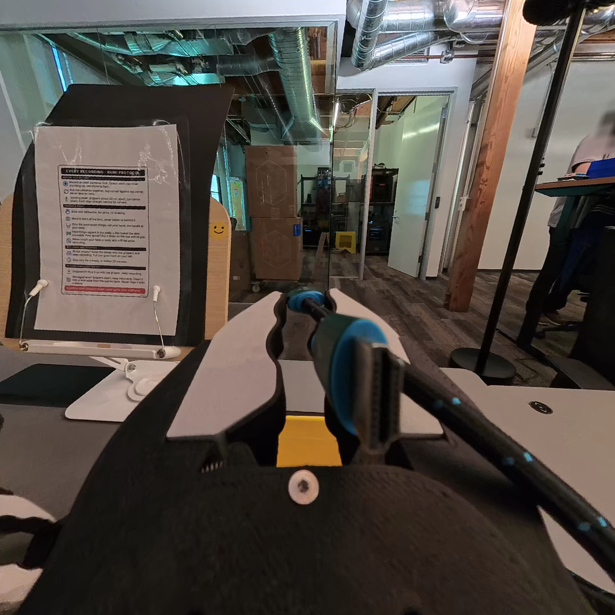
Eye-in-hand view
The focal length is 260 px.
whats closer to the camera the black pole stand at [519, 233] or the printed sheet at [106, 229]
The printed sheet
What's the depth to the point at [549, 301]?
240.2 cm
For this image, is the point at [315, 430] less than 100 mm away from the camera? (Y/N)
N
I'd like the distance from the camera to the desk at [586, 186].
153.5 cm
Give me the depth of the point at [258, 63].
342.3 cm
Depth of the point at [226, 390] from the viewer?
7.5 cm
